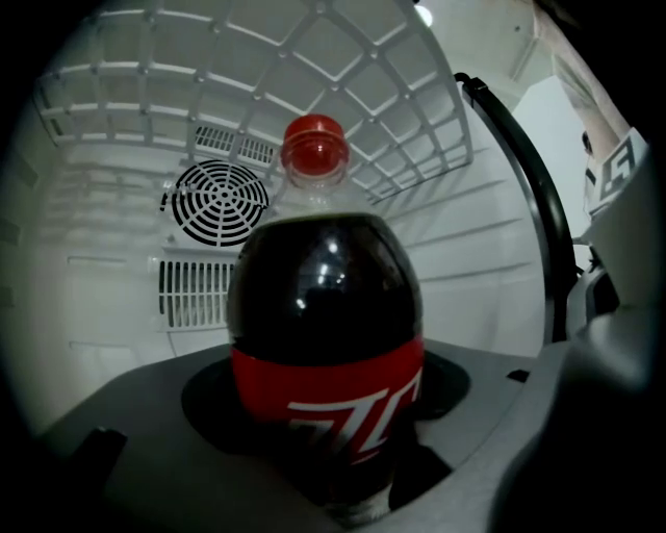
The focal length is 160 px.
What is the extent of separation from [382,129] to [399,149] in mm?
27

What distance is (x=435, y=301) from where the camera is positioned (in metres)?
0.15

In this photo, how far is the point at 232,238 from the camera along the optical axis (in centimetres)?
11.3

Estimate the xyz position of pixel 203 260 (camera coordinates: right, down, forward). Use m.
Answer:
(-0.098, -0.002, 0.100)

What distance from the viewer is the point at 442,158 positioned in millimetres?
118

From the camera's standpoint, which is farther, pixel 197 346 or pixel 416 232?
pixel 416 232

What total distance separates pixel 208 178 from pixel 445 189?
0.23 meters

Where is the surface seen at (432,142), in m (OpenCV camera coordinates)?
(0.085, -0.103, 0.100)

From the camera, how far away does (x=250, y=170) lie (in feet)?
0.40

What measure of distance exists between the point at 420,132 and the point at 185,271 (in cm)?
20.8

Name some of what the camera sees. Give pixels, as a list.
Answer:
- bottle (325, 303)
- fridge (113, 272)

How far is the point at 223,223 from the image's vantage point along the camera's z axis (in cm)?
10.7

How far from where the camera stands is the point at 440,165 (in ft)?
0.42

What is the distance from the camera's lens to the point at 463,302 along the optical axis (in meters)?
0.13

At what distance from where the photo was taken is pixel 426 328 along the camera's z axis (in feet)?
0.50

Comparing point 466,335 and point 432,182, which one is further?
point 432,182

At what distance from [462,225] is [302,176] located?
0.15 m

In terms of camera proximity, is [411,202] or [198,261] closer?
[198,261]
